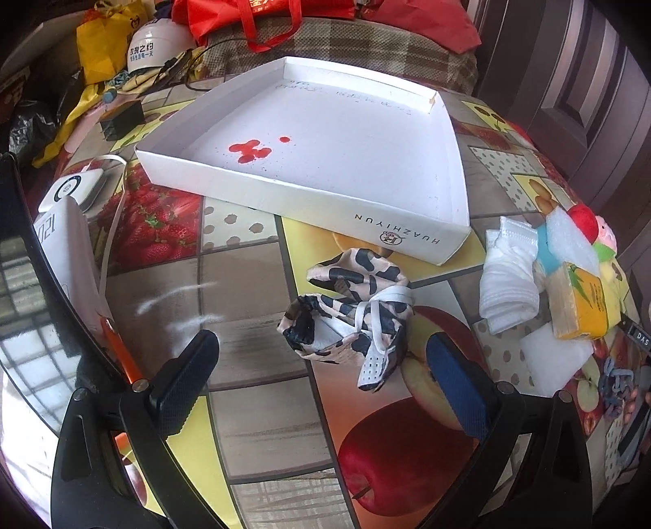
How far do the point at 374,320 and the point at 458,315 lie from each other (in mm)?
80

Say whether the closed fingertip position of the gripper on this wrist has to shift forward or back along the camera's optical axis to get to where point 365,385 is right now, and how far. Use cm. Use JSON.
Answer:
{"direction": "back", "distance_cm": 3.8}

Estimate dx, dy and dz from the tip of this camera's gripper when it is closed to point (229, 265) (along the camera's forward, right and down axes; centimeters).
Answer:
(1.6, -5.7, -3.5)

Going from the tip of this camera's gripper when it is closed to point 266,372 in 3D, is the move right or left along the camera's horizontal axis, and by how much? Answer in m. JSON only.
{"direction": "left", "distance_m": 0.028}

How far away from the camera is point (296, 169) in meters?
0.192

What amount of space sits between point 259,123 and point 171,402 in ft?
0.849

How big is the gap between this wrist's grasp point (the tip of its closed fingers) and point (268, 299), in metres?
0.035

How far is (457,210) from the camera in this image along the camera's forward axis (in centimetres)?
15.0

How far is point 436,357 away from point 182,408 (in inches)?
4.00

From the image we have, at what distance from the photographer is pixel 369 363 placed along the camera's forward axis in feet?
0.310

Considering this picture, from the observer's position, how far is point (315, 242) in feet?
0.528

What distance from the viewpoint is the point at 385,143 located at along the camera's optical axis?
0.759 feet

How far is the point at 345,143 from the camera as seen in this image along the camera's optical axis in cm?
22.1

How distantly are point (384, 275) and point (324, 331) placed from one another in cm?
4.0

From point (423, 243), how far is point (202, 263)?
0.449 ft

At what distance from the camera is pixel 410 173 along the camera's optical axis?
0.684ft

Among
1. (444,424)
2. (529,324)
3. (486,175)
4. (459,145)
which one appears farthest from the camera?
(459,145)

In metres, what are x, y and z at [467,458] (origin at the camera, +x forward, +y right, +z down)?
(0.092, 0.082, 0.109)

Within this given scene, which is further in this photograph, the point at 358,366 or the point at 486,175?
the point at 486,175

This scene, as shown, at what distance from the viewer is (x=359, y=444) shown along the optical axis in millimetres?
99

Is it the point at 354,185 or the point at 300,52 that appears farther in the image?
the point at 300,52

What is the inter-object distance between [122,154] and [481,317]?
39.8cm

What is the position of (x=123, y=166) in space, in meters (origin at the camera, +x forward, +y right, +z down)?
(0.199, -0.224, -0.112)

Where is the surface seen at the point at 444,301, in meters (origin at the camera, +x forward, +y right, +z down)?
(0.148, 0.079, 0.023)

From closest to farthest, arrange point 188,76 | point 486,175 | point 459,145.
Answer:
point 486,175, point 459,145, point 188,76

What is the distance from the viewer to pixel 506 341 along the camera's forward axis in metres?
0.135
